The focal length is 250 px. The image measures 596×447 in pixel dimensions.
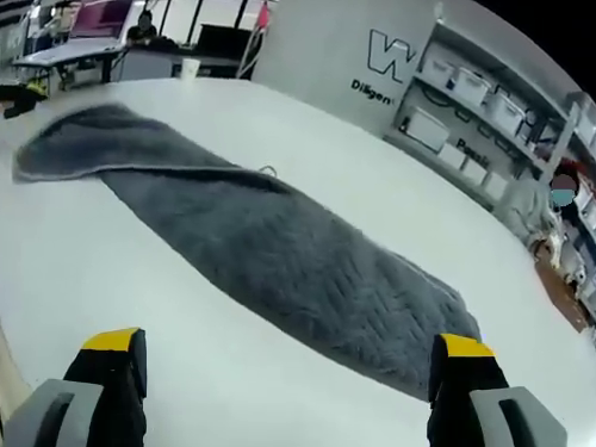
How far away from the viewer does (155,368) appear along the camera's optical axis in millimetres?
125

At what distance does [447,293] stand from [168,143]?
0.460 m

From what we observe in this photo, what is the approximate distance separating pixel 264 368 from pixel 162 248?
135mm

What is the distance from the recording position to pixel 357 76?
2.350 metres

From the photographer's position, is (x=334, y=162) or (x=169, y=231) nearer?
(x=169, y=231)

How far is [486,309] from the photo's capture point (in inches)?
12.33

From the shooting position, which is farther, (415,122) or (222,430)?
(415,122)

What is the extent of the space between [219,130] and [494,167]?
2843mm

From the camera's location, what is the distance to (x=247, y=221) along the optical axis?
0.265 meters

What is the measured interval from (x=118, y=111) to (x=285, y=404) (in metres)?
0.536

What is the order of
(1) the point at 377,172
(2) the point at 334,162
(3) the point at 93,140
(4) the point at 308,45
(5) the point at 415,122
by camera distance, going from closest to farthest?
(3) the point at 93,140 < (2) the point at 334,162 < (1) the point at 377,172 < (5) the point at 415,122 < (4) the point at 308,45

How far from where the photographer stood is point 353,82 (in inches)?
94.36

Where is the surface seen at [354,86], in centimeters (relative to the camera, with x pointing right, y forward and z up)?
(63.7, 241.3, 148.1)

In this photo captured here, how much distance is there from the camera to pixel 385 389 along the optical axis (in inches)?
6.67

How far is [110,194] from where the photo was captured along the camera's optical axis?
222mm

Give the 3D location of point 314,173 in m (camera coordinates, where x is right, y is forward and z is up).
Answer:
(0.029, 0.441, 0.088)

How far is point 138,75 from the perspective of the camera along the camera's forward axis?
1651 millimetres
